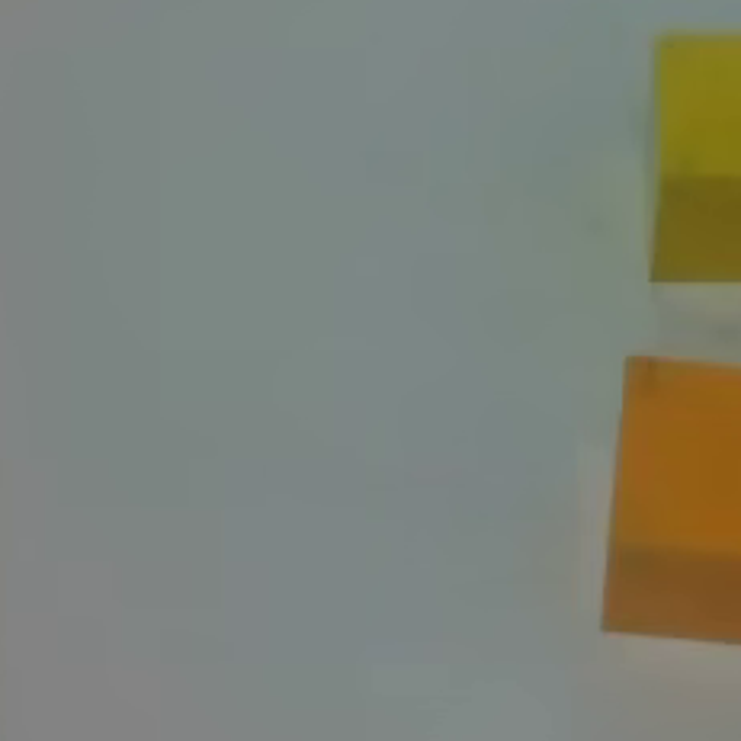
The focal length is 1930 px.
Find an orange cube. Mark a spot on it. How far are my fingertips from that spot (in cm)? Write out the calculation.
Where the fingertips would meet: pixel (639, 710), depth: about 12.0 cm
Orange cube: pixel (723, 502), depth: about 35.6 cm
Forward = object depth - fingertip depth = 35.6 - 12.0 = 23.6 cm
Right of the fingertips: about 2.5 cm
Down from the fingertips: about 2.2 cm
Straight-line distance = sqrt(forward^2 + right^2 + down^2) = sqrt(23.6^2 + 2.5^2 + 2.2^2) = 23.8 cm
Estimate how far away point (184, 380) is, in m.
0.411
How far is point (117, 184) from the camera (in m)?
0.445
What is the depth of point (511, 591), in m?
0.380
